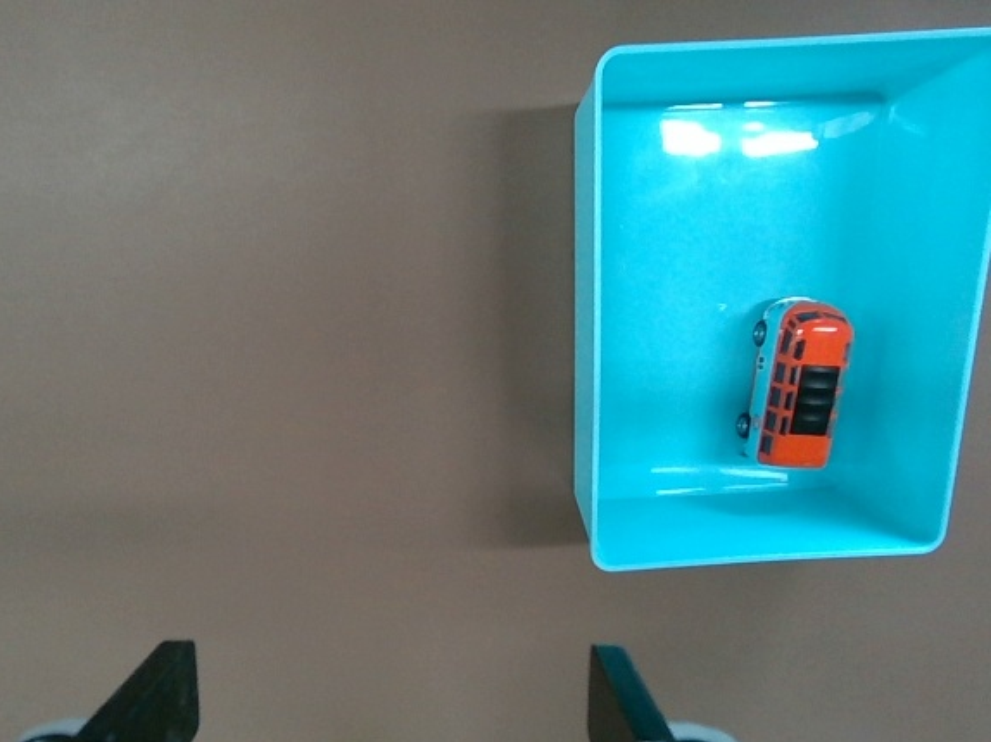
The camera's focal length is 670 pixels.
[request] Is the bus at 801,382 further left than the gripper is?
[reply] nope
[request] Gripper vs the bus at 801,382 in the camera picture: move up or move down to point straight at it?
[reply] up
[request] What is the depth gap between the gripper fingertips and the bus at 801,382, along the approach direction only? Give it in millimeters.
[reply] 307 millimetres
